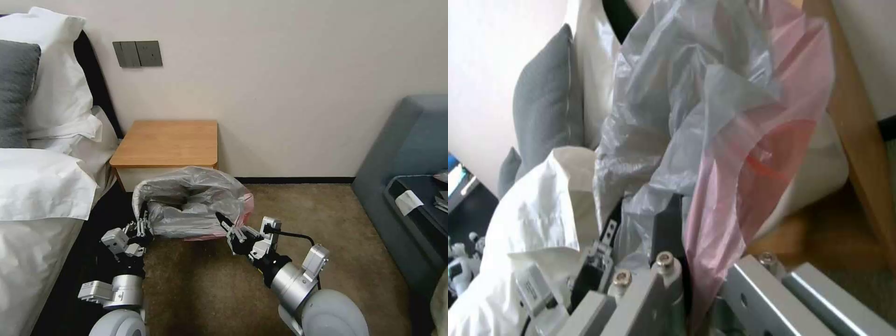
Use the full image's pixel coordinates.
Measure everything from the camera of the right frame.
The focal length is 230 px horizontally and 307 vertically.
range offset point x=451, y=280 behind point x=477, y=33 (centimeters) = 26
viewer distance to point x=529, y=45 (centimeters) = 107
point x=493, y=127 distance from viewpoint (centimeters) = 174
